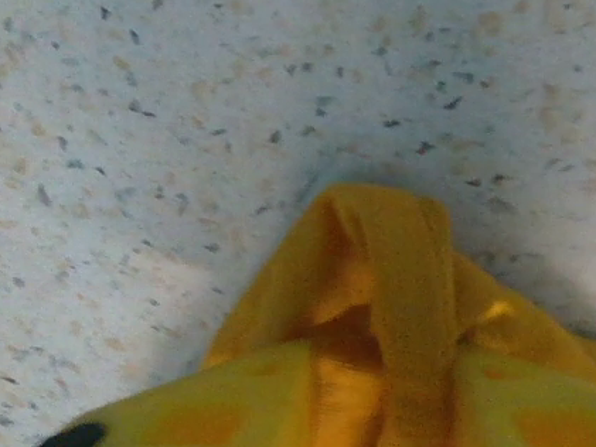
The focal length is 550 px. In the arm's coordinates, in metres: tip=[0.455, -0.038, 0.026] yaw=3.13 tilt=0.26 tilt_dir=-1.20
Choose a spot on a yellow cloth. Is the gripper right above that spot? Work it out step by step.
Yellow cloth: pixel (365, 279)
Going straight down, the gripper lands at: (378, 371)
Offset right in the image ≈ -0.002 m
Offset up in the image ≈ 0.016 m
Image right, in the arm's axes = (cos(yaw), sin(yaw)) = (cos(3.13), sin(3.13)) = (-1.000, 0.012)
Image up, in the arm's axes = (-sin(yaw), cos(yaw)) = (-0.012, -1.000)
Move = offset right · image right + offset up · image up = -0.002 · (-1.000, 0.012) + 0.016 · (-0.012, -1.000) = (0.002, -0.016) m
New position = tip + move = (0.455, -0.038) + (0.002, -0.016) = (0.457, -0.054) m
Distance to move = √(0.002² + (-0.016)²) = 0.016 m
Lined up (within 0.02 m)? 0.016 < 0.02, so yes
